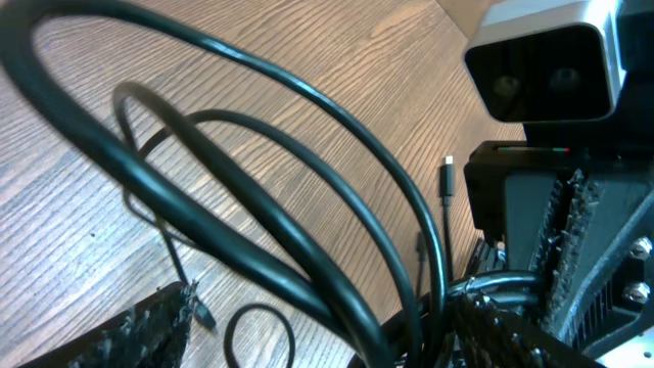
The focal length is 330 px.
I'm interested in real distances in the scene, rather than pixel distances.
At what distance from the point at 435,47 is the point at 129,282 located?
652 millimetres

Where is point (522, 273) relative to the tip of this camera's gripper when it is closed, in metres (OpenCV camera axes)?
(0.065, -0.004, 0.014)

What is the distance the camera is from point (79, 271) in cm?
29.0

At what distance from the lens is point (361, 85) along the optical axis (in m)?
0.531

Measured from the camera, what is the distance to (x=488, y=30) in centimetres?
11.4

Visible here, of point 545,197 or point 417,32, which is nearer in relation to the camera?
point 545,197

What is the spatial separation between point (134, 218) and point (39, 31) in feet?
0.703

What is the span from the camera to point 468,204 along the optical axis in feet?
1.861

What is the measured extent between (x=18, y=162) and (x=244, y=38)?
288mm

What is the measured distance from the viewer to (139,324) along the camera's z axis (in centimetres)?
7.1

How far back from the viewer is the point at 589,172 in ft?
0.394

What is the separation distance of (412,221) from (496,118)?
371 mm

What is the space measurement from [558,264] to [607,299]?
3.6cm

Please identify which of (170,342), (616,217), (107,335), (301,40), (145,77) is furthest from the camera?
(301,40)

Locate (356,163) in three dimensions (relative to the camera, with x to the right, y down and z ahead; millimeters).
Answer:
(40, -31, 477)

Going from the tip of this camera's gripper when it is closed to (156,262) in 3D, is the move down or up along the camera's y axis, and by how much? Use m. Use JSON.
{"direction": "down", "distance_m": 0.042}

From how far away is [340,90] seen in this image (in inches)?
19.92

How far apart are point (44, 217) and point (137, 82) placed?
163mm

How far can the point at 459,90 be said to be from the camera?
65.8 centimetres

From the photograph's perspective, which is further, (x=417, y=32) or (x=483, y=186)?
(x=417, y=32)

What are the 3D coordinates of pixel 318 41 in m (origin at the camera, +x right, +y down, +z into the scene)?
(-0.015, -0.223, 0.515)

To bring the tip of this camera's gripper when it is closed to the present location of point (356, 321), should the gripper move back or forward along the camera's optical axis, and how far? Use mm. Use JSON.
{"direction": "back", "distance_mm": 19}

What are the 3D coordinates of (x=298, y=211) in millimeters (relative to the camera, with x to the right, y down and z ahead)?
(-36, 33, 411)

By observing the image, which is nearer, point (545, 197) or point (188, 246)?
point (545, 197)

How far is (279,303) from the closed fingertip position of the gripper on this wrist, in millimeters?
290

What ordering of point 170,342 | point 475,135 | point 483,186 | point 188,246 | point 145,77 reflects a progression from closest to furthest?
point 170,342 < point 483,186 < point 188,246 < point 145,77 < point 475,135

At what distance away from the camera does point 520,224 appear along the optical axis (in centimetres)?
12.3
